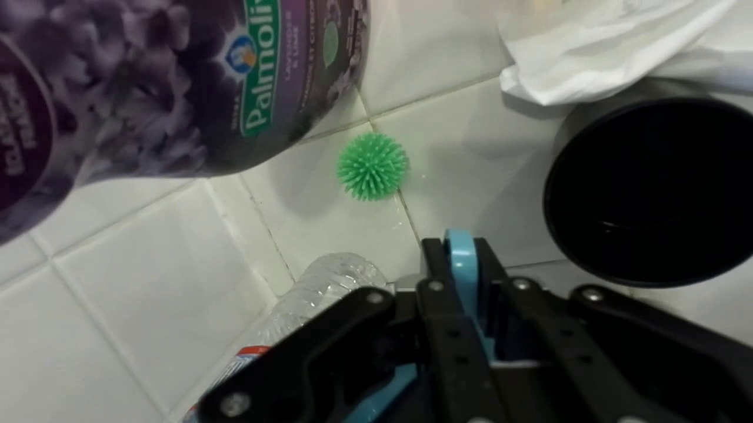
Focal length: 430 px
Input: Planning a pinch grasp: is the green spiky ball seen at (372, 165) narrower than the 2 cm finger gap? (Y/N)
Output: N.
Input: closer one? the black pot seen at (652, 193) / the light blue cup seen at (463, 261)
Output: The light blue cup.
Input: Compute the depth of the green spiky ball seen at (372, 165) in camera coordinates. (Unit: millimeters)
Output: 234 mm.
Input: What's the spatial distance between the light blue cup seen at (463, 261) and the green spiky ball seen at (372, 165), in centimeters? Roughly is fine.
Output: 10 cm.
